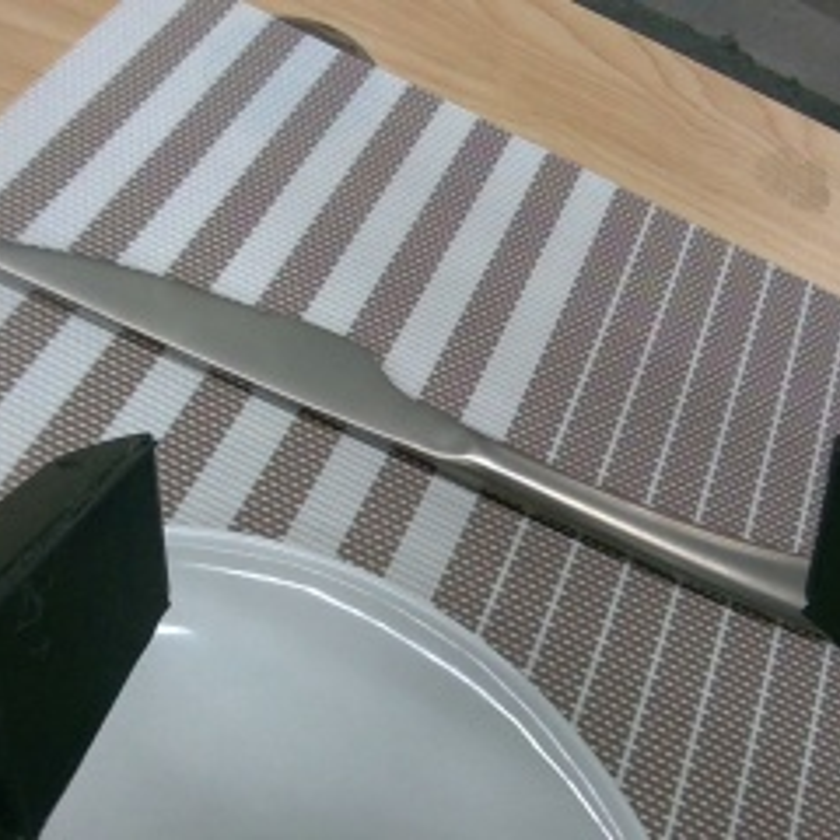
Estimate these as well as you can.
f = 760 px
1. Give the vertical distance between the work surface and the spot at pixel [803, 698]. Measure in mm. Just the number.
0
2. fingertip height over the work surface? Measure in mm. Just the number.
60
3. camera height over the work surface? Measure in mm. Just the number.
162
